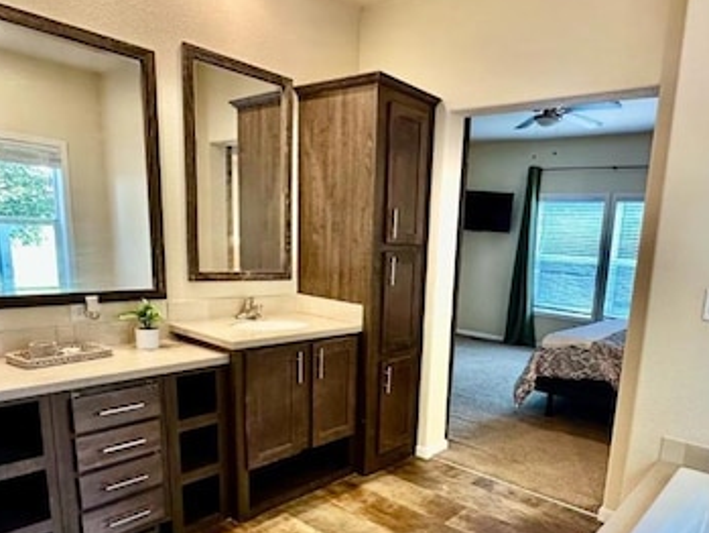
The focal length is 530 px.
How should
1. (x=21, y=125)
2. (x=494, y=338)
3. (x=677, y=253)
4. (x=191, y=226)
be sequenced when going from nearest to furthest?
(x=677, y=253)
(x=21, y=125)
(x=191, y=226)
(x=494, y=338)

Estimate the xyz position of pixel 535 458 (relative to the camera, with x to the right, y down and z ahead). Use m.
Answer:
(1.17, 1.24, 3.16)

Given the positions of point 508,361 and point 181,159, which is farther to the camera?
point 508,361

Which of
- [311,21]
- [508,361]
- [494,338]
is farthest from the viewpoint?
[494,338]

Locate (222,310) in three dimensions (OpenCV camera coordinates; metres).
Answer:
(-0.69, 0.26, 3.01)

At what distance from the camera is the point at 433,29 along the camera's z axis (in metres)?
3.20

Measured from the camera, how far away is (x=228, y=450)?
8.11ft

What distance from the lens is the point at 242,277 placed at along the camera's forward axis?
121 inches

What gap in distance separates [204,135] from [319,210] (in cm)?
69

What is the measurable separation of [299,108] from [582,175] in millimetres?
4416

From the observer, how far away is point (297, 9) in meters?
3.29

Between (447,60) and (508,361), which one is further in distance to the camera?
(508,361)

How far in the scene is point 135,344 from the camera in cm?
261

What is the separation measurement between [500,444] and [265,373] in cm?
180

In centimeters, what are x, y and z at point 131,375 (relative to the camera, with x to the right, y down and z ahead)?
(-85, 44, 217)

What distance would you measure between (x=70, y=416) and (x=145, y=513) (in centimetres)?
53

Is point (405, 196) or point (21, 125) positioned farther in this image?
point (405, 196)

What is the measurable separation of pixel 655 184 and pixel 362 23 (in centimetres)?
217

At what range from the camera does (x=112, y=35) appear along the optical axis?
2.63 meters

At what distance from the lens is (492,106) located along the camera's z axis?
2983mm

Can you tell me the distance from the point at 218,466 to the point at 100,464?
52 cm

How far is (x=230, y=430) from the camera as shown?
2467 millimetres

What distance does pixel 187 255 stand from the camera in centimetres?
284
